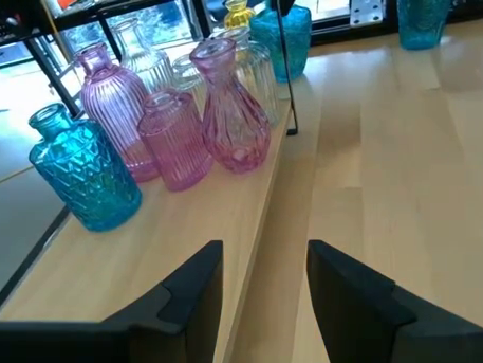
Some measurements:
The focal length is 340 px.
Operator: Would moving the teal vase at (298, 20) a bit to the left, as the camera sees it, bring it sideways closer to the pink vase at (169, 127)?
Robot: yes
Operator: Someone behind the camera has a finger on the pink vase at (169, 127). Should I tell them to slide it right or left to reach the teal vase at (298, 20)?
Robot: right
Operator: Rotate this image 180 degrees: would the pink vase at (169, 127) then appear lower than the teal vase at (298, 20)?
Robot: no
